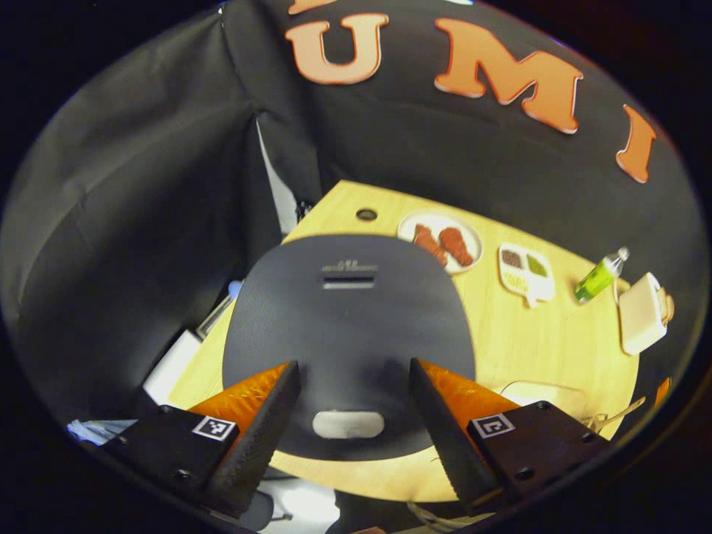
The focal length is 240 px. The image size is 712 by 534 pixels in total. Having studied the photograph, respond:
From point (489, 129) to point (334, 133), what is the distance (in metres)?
0.50

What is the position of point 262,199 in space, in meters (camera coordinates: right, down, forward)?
(-0.463, -0.386, 1.069)

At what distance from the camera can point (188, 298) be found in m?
0.80

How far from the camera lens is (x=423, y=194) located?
71.2 cm

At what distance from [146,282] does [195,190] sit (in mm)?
383

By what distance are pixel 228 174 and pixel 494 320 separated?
99.1 cm

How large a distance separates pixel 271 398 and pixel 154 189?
0.72 metres

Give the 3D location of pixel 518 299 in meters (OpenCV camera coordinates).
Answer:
(0.355, 0.077, 0.427)

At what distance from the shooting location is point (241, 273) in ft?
3.84

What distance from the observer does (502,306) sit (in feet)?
1.37

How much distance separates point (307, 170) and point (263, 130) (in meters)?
0.31

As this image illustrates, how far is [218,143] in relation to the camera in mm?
622

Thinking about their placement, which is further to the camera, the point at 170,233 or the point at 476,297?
the point at 170,233

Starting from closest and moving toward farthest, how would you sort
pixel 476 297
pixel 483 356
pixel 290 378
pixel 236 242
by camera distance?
1. pixel 290 378
2. pixel 483 356
3. pixel 476 297
4. pixel 236 242

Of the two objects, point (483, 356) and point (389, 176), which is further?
point (389, 176)

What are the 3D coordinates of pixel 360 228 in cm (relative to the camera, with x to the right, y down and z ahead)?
(1.1, -11.2, 59.5)

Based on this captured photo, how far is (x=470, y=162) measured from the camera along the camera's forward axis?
0.53 m

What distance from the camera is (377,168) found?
71.8cm

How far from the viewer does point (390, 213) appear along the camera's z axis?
0.64 metres

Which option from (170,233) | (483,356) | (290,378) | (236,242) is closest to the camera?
(290,378)

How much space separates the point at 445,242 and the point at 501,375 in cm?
36.3

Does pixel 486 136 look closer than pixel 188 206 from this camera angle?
Yes

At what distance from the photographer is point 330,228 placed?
592mm
